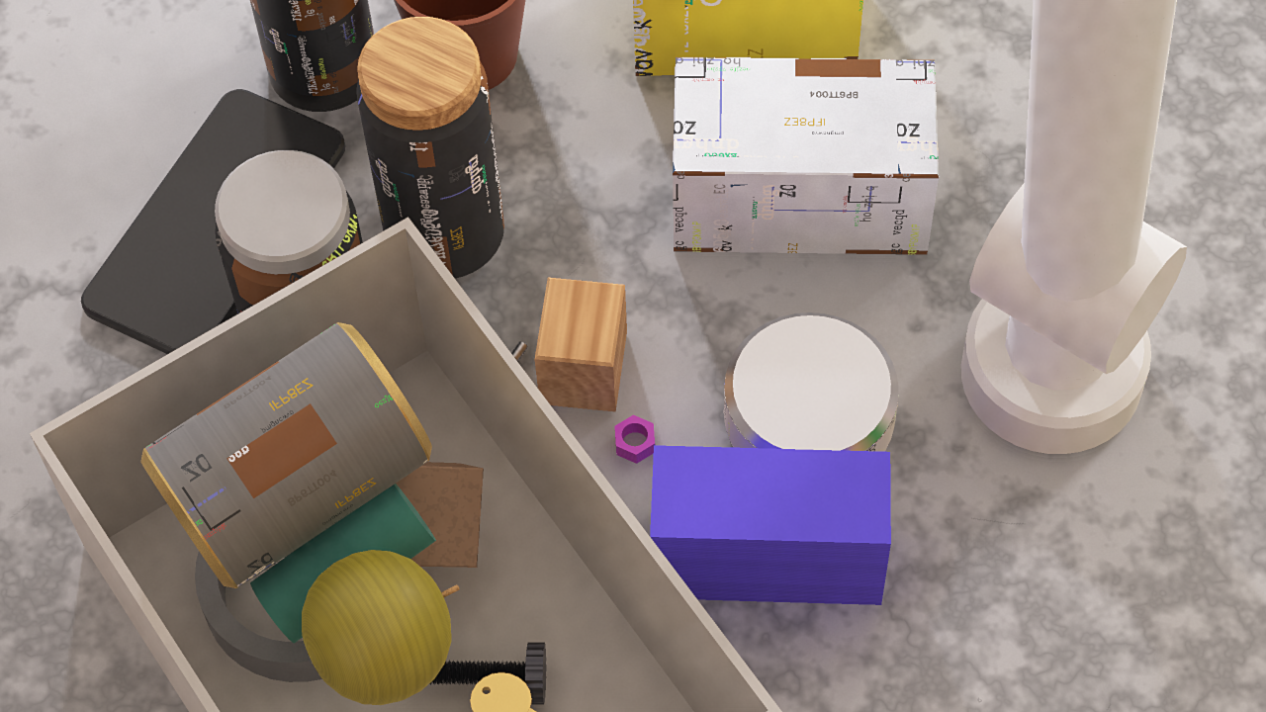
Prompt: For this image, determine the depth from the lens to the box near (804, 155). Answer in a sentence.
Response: The estimated depth of the box near (804, 155) from the camera is 1.29 meters.

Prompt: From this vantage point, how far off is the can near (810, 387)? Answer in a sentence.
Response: Relative to the camera, the can near (810, 387) sits at a depth of 1.27 meters.

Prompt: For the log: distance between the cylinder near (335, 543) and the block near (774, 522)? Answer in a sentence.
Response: The vector from the cylinder near (335, 543) to the block near (774, 522) has a length of 0.20 meters.

